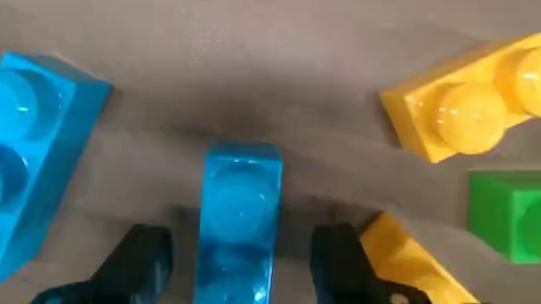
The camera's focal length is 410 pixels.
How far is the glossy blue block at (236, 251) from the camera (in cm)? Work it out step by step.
Physical size ~ 2.7 cm
Opposite edges: (197, 248), (273, 254)
Size in the image = sqrt((273 - 197)**2 + (254 - 248)**2) = 76 px
Distance = focal length * physical size / size in the image = 410 * 2.7 / 76 = 14.6 cm
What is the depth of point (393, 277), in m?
0.162
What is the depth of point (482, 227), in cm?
19.1
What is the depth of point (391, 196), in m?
0.202
